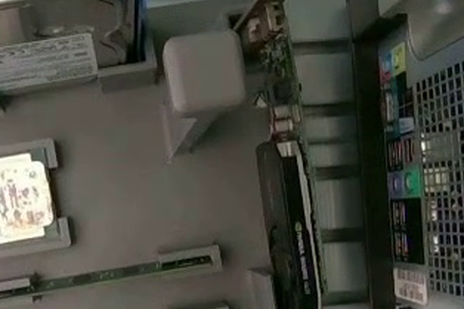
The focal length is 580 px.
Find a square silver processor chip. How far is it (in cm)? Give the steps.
Position in the image: (11, 184)
Opposite edges: (6, 158), (20, 239)
Span in pixels = √((20 - 6)² + (239 - 158)²) = 82 px
Physical span ≈ 4.8 cm
Depth = focal length × physical span / span in pixels = 580 × 4.8 / 82 = 34.0 cm
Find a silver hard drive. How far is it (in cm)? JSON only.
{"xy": [27, 36], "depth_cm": 24.7}
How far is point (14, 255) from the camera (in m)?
0.34
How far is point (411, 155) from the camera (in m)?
0.32
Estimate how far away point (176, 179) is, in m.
0.35
